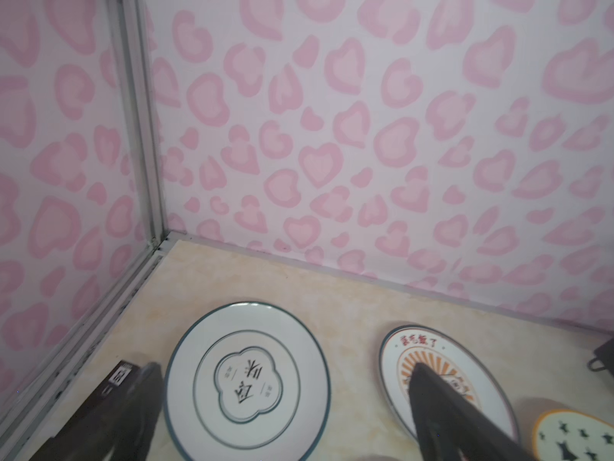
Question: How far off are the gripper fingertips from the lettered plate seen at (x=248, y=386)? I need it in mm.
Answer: 266

